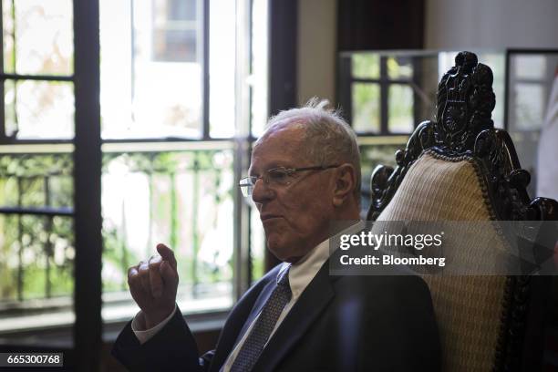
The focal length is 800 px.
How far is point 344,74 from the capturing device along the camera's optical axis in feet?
13.3

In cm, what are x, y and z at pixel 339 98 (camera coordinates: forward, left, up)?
(405, -31, 44)

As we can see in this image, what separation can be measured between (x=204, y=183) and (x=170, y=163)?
24 centimetres

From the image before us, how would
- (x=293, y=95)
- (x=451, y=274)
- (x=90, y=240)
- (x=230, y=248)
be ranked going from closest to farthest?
(x=451, y=274), (x=90, y=240), (x=293, y=95), (x=230, y=248)

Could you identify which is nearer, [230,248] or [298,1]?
[298,1]

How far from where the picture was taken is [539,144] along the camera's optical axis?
9.74 ft

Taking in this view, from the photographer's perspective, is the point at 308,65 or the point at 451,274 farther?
the point at 308,65

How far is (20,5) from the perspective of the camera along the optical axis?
3.09 m

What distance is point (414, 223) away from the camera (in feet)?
4.73

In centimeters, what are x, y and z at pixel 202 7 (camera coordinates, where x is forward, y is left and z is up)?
(424, 40, 94)

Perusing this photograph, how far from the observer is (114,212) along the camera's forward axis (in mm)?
4590

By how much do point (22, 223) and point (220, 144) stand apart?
1741mm

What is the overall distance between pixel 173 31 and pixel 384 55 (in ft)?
5.23

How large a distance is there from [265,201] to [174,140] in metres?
2.94

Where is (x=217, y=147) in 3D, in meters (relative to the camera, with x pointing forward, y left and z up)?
(4.72, 0.36, 0.23)

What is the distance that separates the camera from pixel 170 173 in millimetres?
4828

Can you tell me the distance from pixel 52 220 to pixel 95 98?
0.52 m

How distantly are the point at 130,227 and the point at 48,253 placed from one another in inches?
54.5

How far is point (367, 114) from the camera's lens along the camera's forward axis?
12.6 feet

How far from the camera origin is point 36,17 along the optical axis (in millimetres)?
3107

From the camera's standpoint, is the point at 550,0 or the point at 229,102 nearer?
the point at 550,0

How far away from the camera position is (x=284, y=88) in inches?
156

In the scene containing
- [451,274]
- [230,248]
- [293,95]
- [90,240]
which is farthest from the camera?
[230,248]
